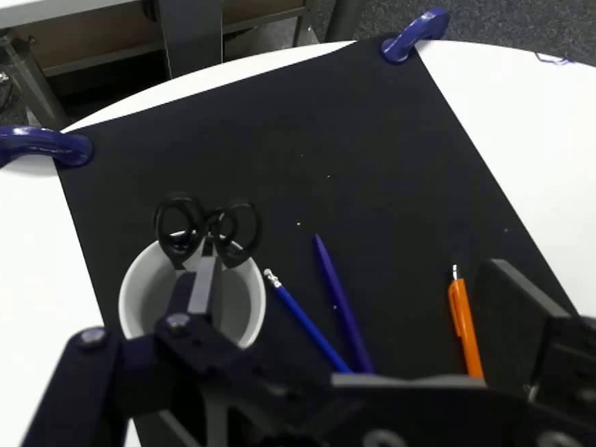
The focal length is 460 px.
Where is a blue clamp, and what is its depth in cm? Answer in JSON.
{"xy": [427, 28], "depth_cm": 47.7}
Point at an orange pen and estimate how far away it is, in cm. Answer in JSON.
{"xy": [457, 293], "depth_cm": 38.7}
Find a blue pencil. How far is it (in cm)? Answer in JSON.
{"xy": [285, 296], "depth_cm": 37.9}
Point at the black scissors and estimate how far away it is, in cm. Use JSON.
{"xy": [210, 225], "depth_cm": 27.1}
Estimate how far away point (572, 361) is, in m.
0.098
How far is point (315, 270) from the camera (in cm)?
39.5
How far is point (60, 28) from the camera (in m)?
0.715
